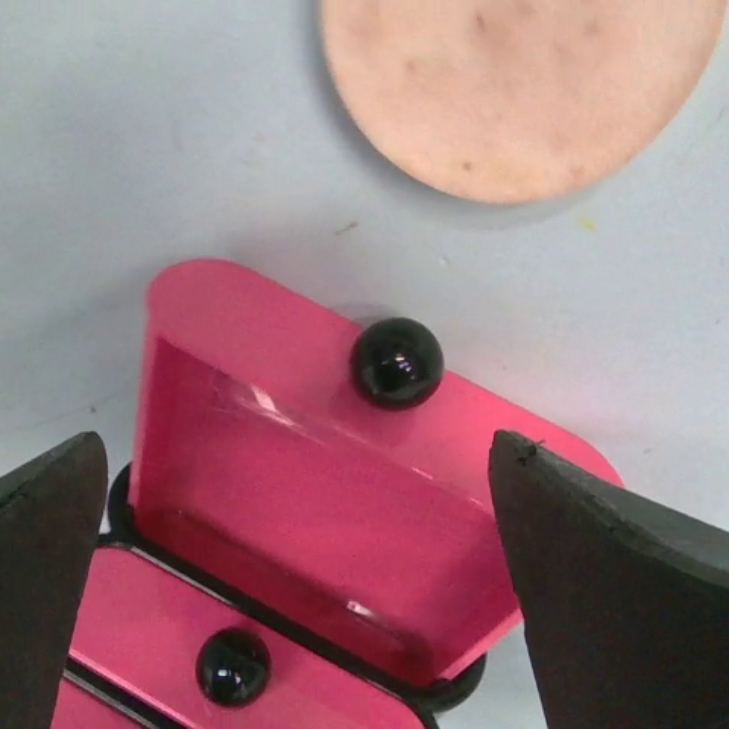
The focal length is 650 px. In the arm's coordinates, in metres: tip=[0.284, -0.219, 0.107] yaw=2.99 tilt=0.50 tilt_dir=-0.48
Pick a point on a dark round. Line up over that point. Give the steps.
Dark round: at (397, 357)
Spot straight below the gripper: (427, 254)
Gap right in the picture ≈ 0.003 m
Gap up in the picture ≈ -0.018 m
Picture right, in the arm's axes = (cos(yaw), sin(yaw)) = (cos(2.99), sin(2.99)) = (-0.989, 0.151)
Picture up, in the arm's axes = (-sin(yaw), cos(yaw)) = (-0.151, -0.989)
Move = gap right × picture right + gap up × picture up = 0.003 × (-0.989, 0.151) + (-0.018) × (-0.151, -0.989) = (0.000, 0.018) m
New position = tip + move = (0.284, -0.219) + (0.000, 0.018) = (0.284, -0.201) m
Length of the move = √(0.000² + 0.018²) = 0.018 m
Lined up before the move (within 0.02 m)? 0.018 < 0.02, so yes
